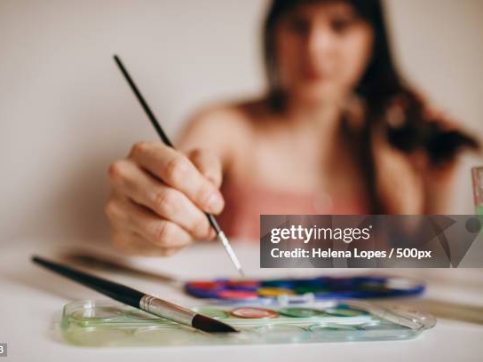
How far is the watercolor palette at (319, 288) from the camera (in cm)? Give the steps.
Edges: (184, 286), (425, 286)
Actual span ≈ 21.5 cm
Apparent span = 425 − 184 = 241 px
Focal length ≈ 380 px
Distance = focal length × actual span ÷ apparent span = 380 × 21.5 ÷ 241 = 33.9 cm
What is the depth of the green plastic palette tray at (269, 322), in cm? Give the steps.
Edges: (60, 322), (434, 322)
Actual span ≈ 24.2 cm
Apparent span = 434 − 60 = 374 px
Distance = focal length × actual span ÷ apparent span = 380 × 24.2 ÷ 374 = 24.6 cm
